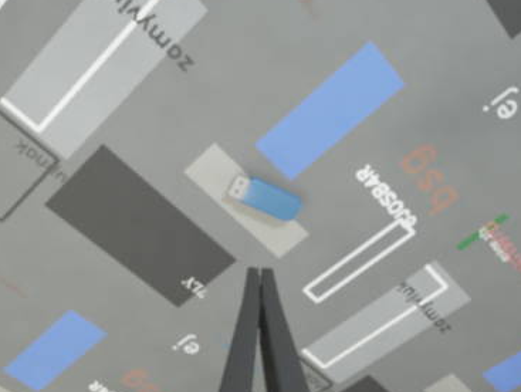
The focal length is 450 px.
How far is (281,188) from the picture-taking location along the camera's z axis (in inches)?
10.95

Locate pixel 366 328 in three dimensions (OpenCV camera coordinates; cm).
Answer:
(7.8, 9.8, 33.2)

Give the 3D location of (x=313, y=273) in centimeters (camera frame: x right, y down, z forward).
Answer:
(3.6, 5.3, 30.8)

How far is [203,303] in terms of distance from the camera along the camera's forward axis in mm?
315

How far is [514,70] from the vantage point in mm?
253

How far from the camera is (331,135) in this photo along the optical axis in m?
0.265

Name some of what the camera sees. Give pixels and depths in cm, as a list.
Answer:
- plug [266, 197]: 27.2 cm

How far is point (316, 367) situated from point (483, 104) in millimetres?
221

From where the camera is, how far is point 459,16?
0.239 meters

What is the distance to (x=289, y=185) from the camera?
0.277m

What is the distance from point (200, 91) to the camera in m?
0.249

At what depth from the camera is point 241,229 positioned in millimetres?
290
